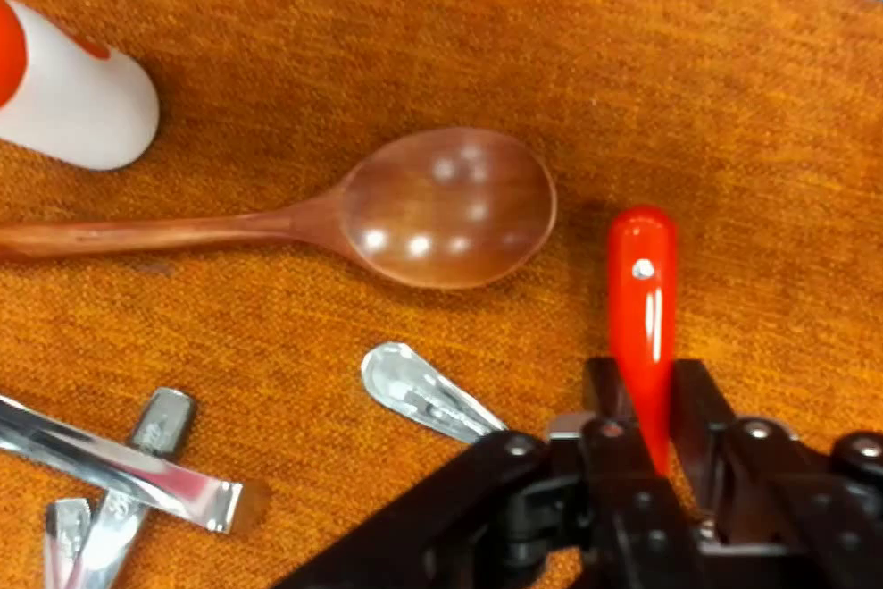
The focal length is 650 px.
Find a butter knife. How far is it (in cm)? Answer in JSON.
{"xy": [641, 285], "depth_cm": 16.1}
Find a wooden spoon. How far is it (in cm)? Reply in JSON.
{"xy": [450, 207], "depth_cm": 16.1}
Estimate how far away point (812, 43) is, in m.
0.17
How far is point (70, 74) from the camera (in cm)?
14.7
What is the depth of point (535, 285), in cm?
17.8
